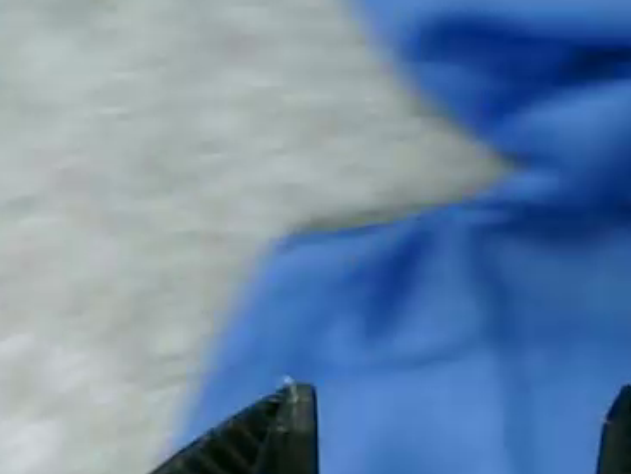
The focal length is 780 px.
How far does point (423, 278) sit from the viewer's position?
0.555 feet

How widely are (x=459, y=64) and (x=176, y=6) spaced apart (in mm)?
60

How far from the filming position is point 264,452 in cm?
10.7

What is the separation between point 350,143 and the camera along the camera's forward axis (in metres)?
0.166

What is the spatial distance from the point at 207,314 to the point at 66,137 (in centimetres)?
4.8

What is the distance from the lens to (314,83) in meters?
0.166

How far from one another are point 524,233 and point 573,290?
16 millimetres

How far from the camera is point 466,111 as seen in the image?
16.4 cm

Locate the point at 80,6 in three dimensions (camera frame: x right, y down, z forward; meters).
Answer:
(-0.049, -0.048, 0.168)

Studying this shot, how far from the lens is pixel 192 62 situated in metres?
0.167

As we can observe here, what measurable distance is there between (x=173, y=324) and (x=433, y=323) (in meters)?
0.057

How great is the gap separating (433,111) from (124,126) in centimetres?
6.5

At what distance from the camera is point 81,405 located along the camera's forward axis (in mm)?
176

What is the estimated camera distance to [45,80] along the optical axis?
17.0cm

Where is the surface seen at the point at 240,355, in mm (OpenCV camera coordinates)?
(-17, 26, 173)

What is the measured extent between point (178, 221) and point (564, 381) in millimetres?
91

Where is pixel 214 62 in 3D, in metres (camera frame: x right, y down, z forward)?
(-0.021, -0.036, 0.167)

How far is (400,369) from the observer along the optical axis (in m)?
0.171
